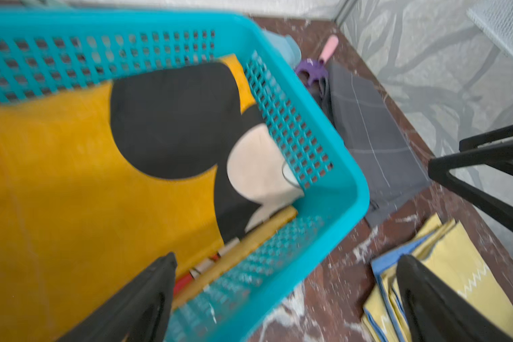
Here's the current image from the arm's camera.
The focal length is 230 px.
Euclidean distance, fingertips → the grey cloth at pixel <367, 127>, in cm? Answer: ~37.7 cm
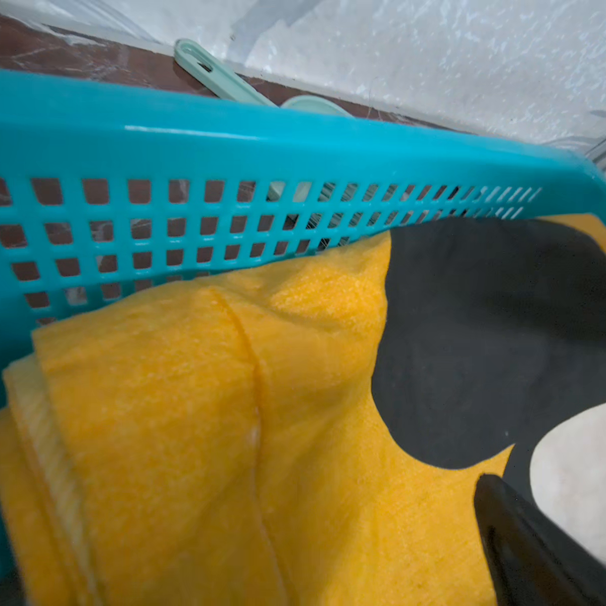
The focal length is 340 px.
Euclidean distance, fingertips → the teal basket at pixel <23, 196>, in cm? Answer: ~10.3 cm
